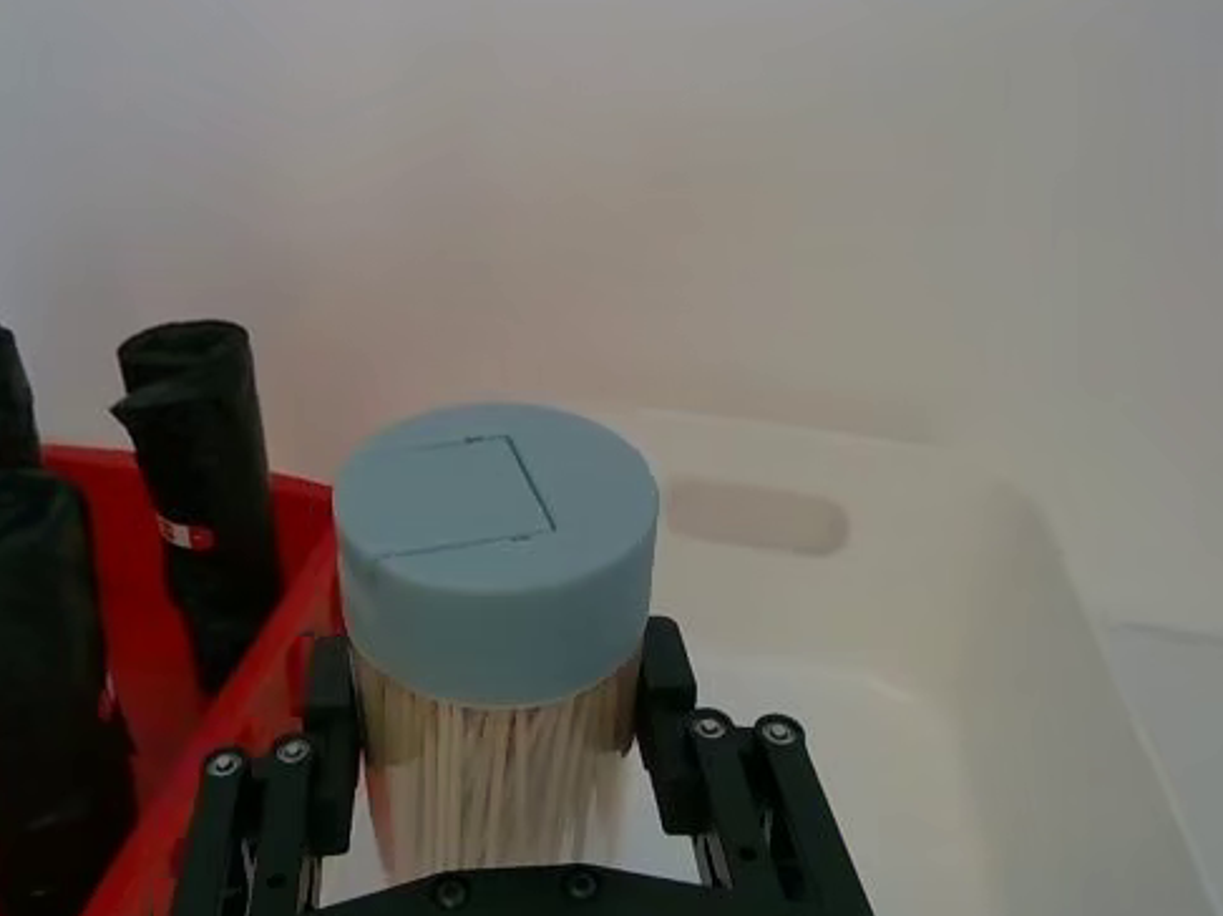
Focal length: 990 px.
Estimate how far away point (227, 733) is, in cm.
32.0
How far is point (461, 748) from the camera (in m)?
0.134
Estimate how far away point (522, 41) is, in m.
0.427
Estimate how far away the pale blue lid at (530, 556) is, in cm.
13.1
